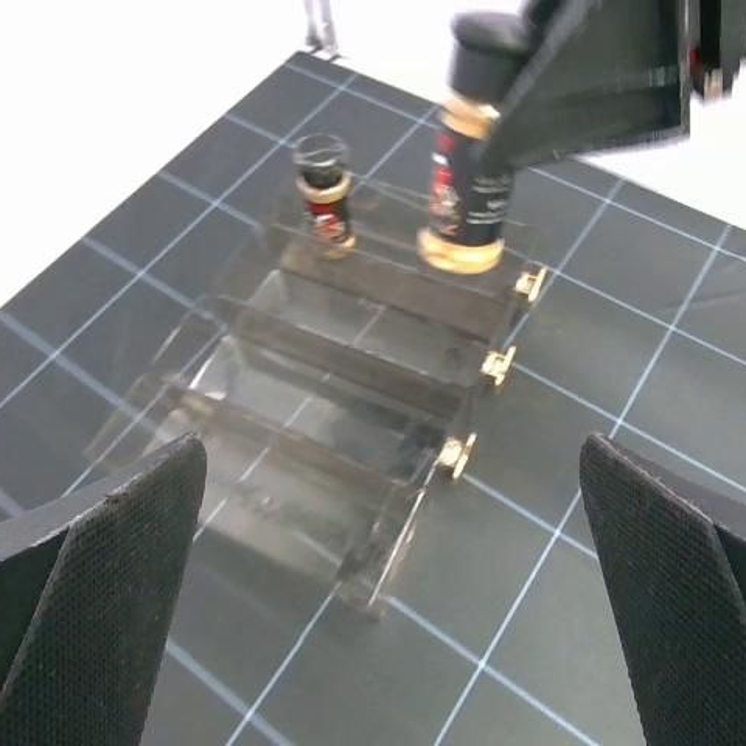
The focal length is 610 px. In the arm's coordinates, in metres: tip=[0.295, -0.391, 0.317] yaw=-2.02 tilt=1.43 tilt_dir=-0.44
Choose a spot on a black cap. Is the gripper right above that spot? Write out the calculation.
Black cap: at (491, 53)
Going straight down, the gripper lands at: (424, 639)
Offset right in the image ≈ 0.037 m
Offset up in the image ≈ 0.158 m
Image right, in the arm's axes = (cos(yaw), sin(yaw)) = (cos(-2.02), sin(-2.02)) = (-0.434, -0.901)
Image up, in the arm's axes = (-sin(yaw), cos(yaw)) = (0.901, -0.434)
Move = offset right × image right + offset up × image up = 0.037 × (-0.434, -0.901) + 0.158 × (0.901, -0.434) = (0.126, -0.102) m
Goal = tip + move = (0.295, -0.391) + (0.126, -0.102) = (0.421, -0.493) m
Length of the move = √(0.126² + (-0.102)²) = 0.162 m
Lined up (within 0.02 m)? 0.162 ≥ 0.02, so no
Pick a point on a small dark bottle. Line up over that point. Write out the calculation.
Small dark bottle: at (319, 154)
Going straight down, the gripper lands at: (424, 639)
Offset right in the image ≈ -0.070 m
Offset up in the image ≈ 0.335 m
Image right, in the arm's axes = (cos(yaw), sin(yaw)) = (cos(-2.02), sin(-2.02)) = (-0.434, -0.901)
Image up, in the arm's axes = (-sin(yaw), cos(yaw)) = (0.901, -0.434)
Move = offset right × image right + offset up × image up = -0.070 × (-0.434, -0.901) + 0.335 × (0.901, -0.434) = (0.332, -0.082) m
Goal = tip + move = (0.295, -0.391) + (0.332, -0.082) = (0.627, -0.473) m
Length of the move = √(0.332² + (-0.082)²) = 0.342 m
Lined up to begin with (within 0.02 m)? 0.342 ≥ 0.02, so no
